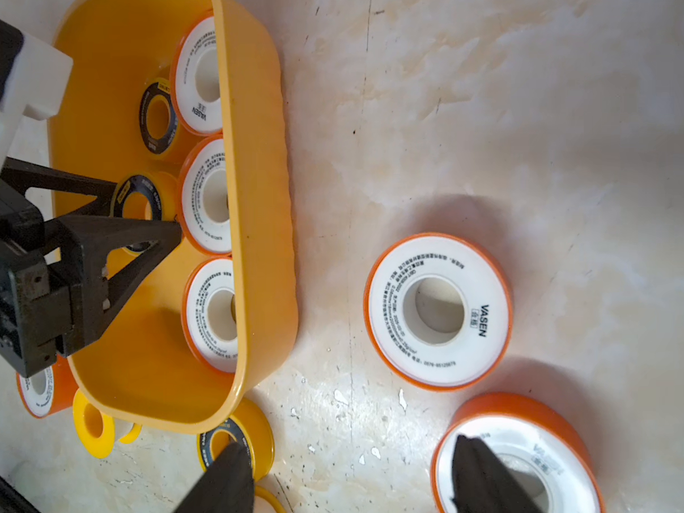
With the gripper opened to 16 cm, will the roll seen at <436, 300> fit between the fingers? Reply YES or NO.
YES.
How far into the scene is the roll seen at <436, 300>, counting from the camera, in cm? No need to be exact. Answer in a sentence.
The distance between the camera and the roll seen at <436, 300> comes out to 21 cm.
